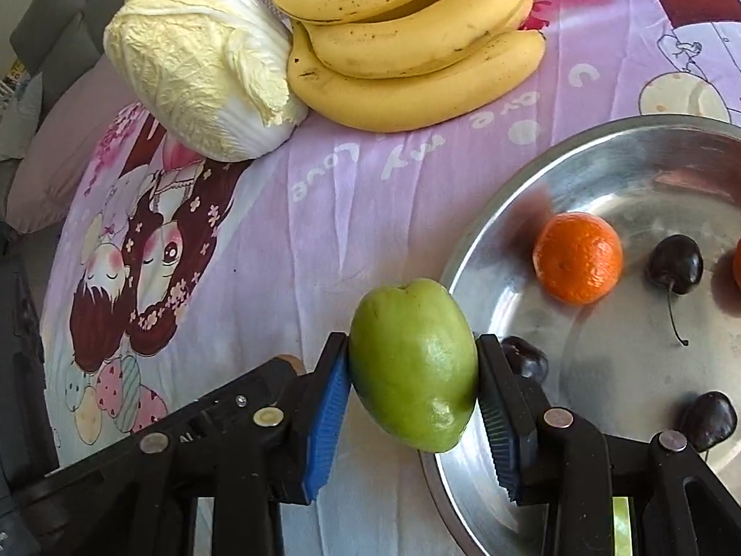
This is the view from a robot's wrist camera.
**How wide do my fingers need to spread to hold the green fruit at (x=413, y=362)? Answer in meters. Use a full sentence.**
The physical width of the green fruit at (x=413, y=362) comes out to 0.036 metres.

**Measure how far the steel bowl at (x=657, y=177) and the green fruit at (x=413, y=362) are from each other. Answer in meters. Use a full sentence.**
The real-world distance between the steel bowl at (x=657, y=177) and the green fruit at (x=413, y=362) is approximately 0.158 metres.

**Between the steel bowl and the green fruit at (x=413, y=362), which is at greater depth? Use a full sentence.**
Depth comparison of the steel bowl and the green fruit at (x=413, y=362): the farther is the steel bowl.

